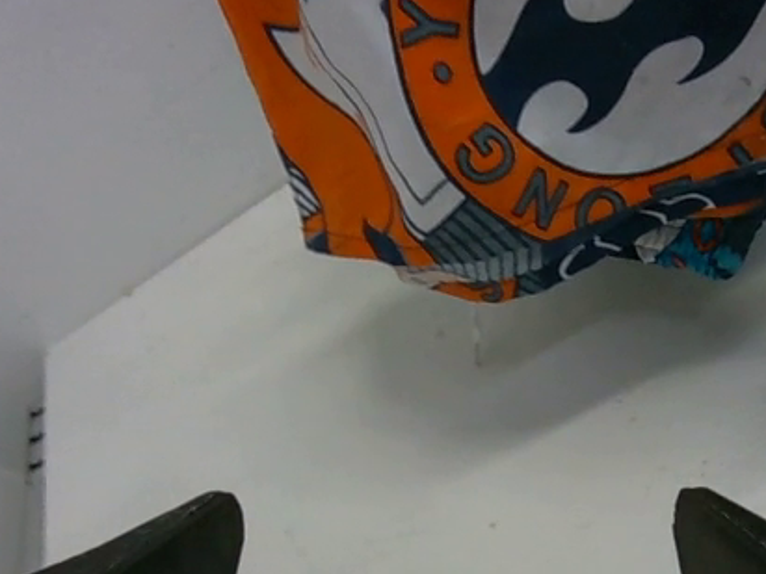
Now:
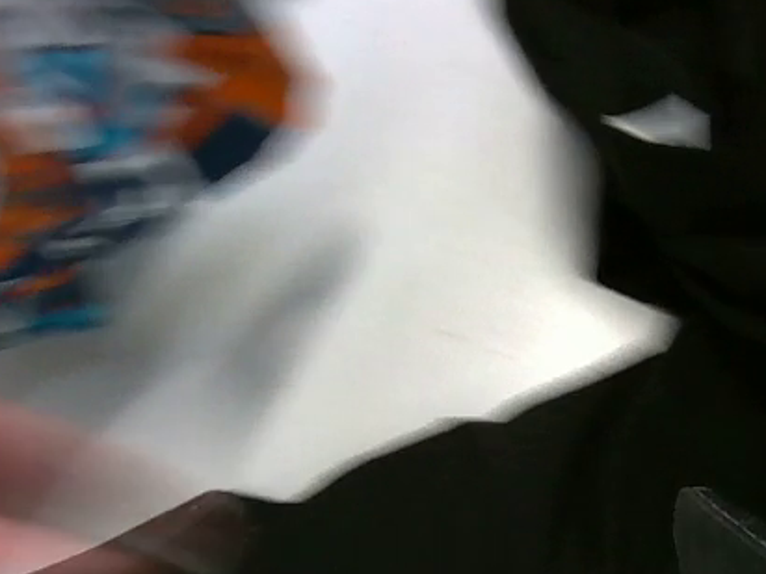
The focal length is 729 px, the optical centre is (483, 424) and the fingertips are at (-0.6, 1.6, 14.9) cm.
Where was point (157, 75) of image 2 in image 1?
out of view
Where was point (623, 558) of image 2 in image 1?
out of view
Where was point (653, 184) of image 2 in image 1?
out of view
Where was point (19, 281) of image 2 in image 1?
[701, 198]
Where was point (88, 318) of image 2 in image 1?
[716, 265]
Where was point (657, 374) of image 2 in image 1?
out of view
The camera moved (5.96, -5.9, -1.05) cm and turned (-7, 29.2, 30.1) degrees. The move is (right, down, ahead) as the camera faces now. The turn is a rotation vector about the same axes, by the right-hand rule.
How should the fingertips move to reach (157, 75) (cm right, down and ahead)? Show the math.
Same point in image 1: out of view, so can't triangulate
Estimated depth ≈ 22.1 cm
Right of the camera ≈ -10.0 cm
Down from the camera ≈ -10.7 cm
Offset = (right, down, depth) - fingertips = (-10.0, -10.7, 22.1) - (-0.6, 1.6, 14.9) = (-9.4, -12.3, 7.2) cm
Between the fingers? no
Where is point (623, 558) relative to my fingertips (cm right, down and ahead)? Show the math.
Same point in image 1: out of view, so can't triangulate
Estimated depth ≈ 29.0 cm
Right of the camera = (x - centre x) × depth / focal length = (623 - 483) × 29.0 / 729 = 5.6 cm
Down from the camera = (y - centre y) × depth / focal length = (558 - 424) × 29.0 / 729 = 5.3 cm
Offset = (right, down, depth) - fingertips = (5.6, 5.3, 29.0) - (-0.6, 1.6, 14.9) = (6.2, 3.7, 14.1) cm
Between the fingers? no
